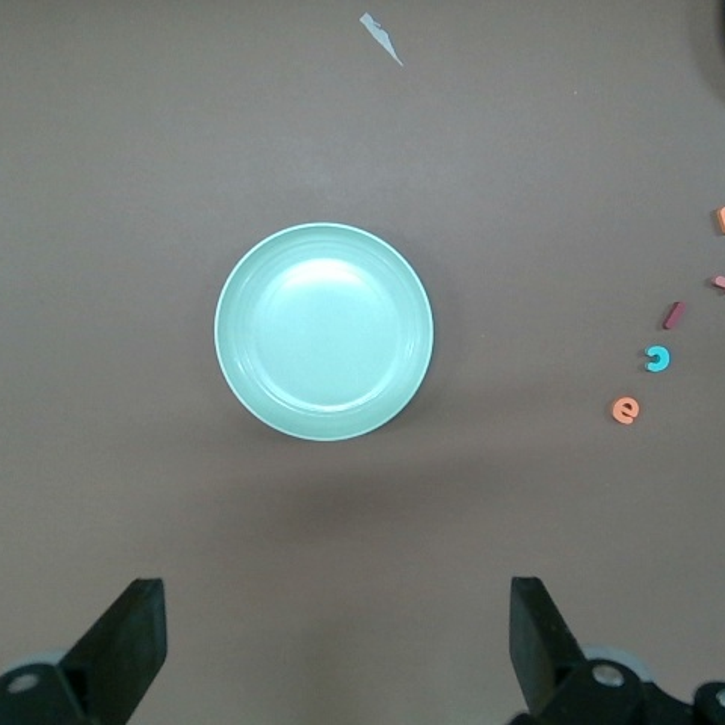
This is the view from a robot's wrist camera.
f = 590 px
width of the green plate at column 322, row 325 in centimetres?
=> About 19.7 cm
